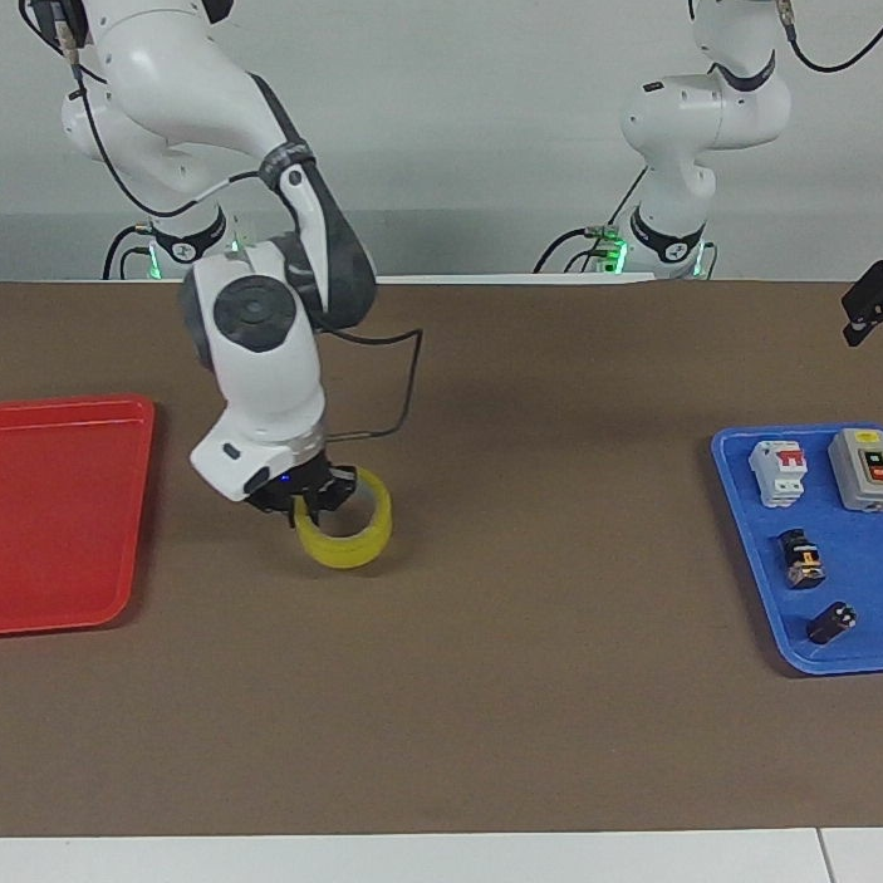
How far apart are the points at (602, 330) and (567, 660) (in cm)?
53.1
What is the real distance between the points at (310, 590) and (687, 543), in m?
0.476
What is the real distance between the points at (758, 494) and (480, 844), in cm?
55.5
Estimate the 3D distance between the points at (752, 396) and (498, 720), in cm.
60.0
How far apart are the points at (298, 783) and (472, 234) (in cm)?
147.1
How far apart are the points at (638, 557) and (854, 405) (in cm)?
42.7
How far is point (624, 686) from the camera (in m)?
0.872
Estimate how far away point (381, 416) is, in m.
1.091
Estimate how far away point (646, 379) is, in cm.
113.7
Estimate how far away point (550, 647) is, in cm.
89.5
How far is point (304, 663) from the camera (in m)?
0.880
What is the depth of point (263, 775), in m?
0.808
